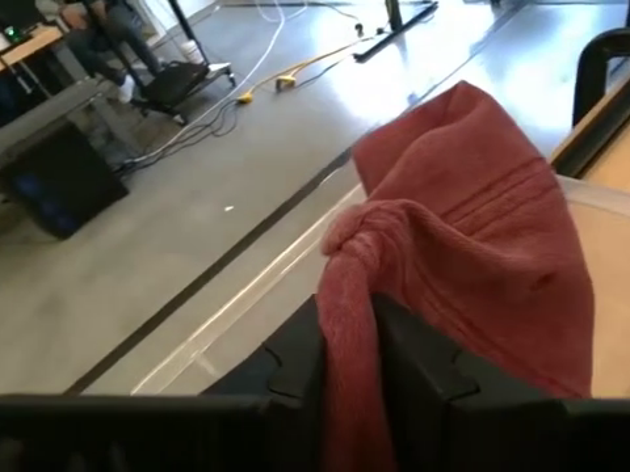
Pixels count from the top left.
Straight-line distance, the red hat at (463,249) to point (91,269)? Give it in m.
around 2.250 m
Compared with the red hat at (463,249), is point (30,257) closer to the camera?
nope
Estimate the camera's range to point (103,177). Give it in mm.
around 2458 mm
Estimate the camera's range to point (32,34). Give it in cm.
around 223.9 cm
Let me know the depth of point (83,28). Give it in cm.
around 306.3 cm
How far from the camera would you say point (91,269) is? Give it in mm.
around 2058 mm
